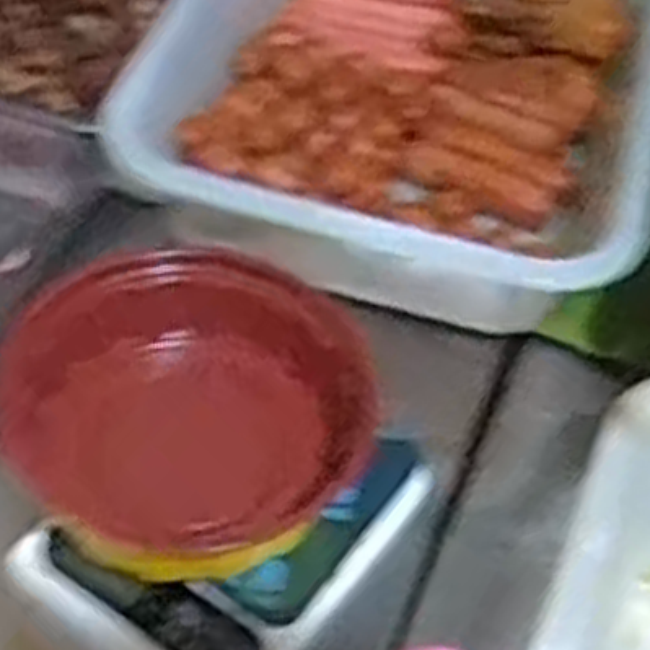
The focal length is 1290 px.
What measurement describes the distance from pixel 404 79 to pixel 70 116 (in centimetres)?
22.3

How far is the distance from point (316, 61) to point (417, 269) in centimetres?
23.2

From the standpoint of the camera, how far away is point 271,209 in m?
0.676

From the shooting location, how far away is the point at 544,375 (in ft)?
2.467

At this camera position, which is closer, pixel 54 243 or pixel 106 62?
pixel 54 243

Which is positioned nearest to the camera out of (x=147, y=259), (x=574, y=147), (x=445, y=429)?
(x=147, y=259)

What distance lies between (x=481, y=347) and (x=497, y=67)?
0.226 meters

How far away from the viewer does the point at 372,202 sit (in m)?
0.745

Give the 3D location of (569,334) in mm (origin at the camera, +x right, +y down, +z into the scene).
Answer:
(141, 5, 755)

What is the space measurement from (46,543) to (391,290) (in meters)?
0.242

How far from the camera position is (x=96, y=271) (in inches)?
25.14

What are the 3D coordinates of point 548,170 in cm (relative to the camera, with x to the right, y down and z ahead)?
(14.0, -9.8, 81.7)

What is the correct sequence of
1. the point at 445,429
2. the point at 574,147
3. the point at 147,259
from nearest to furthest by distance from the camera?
the point at 147,259, the point at 445,429, the point at 574,147

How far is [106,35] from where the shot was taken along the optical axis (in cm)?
87.8

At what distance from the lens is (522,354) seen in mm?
761

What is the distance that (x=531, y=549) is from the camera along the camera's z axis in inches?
27.80

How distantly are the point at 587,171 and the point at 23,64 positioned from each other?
1.208 feet

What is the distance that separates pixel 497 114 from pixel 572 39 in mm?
82

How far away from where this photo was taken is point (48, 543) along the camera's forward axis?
59.9cm

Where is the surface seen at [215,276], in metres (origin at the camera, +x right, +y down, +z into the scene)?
(-0.055, -0.025, 0.642)

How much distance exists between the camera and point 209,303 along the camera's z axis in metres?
0.641

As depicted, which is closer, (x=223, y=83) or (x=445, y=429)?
(x=445, y=429)

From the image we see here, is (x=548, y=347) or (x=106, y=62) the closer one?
(x=548, y=347)
